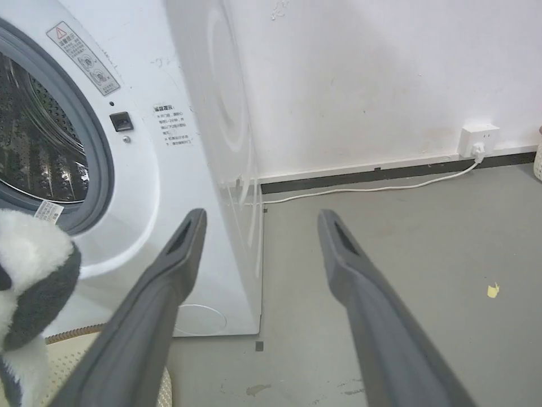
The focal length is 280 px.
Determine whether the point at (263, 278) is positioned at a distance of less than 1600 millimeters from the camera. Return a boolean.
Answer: true
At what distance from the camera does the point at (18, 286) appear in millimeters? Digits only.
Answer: 250
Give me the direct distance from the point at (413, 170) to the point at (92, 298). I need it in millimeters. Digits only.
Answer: 954
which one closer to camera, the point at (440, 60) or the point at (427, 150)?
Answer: point at (440, 60)
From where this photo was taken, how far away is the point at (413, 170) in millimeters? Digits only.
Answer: 928
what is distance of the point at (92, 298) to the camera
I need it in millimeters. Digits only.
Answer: 495
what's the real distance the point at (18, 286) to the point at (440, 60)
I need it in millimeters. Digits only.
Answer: 992
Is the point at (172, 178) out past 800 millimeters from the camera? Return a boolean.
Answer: false
